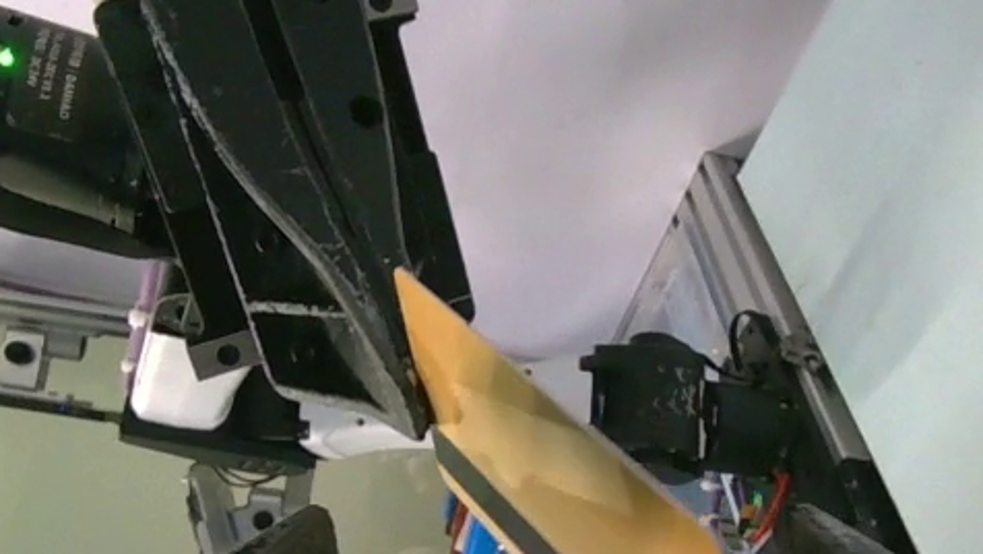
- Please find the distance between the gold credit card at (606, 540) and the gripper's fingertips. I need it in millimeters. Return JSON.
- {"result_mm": 21}
